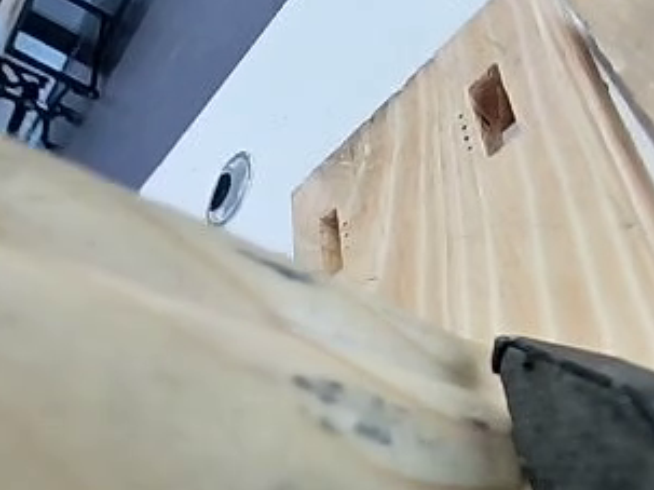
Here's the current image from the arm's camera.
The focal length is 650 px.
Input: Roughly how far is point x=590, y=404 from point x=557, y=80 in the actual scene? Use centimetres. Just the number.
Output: 13.2
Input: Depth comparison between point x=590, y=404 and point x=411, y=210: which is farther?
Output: point x=411, y=210
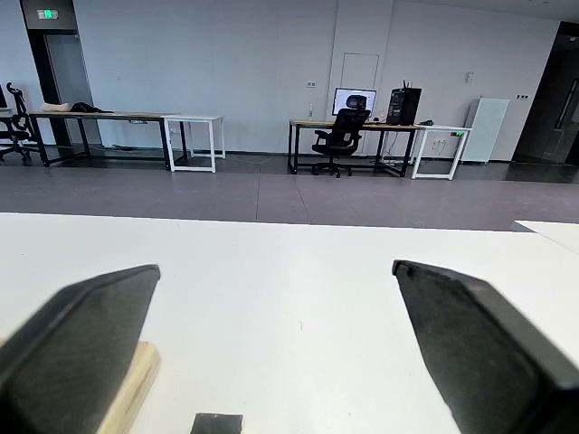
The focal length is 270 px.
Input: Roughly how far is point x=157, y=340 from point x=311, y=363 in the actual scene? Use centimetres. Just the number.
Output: 10.3
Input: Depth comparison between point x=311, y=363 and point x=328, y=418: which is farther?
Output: point x=311, y=363
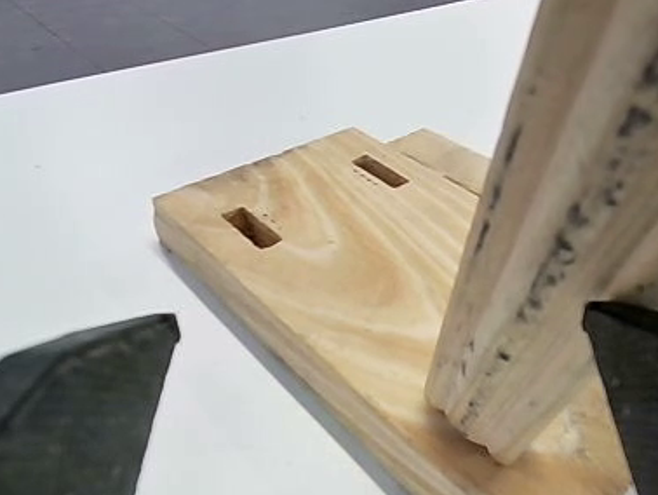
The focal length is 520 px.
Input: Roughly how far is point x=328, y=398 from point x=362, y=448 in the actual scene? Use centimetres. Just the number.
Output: 2.2
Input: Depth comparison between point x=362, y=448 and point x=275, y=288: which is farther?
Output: point x=275, y=288
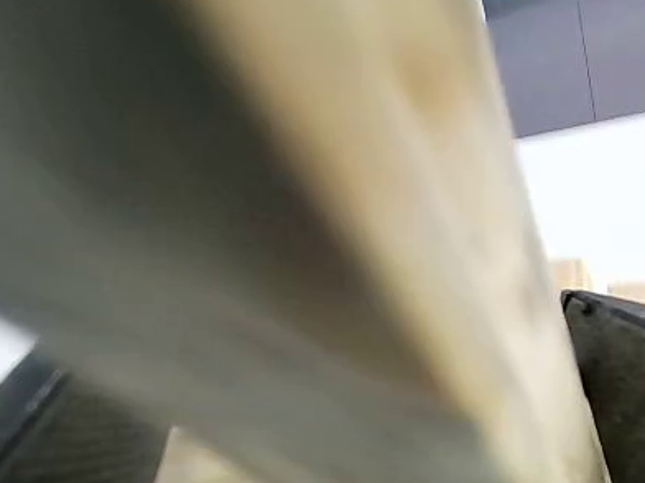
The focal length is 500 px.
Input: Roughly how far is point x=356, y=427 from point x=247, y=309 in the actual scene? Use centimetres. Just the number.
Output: 2.2
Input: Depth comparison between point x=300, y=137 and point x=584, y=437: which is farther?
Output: point x=584, y=437
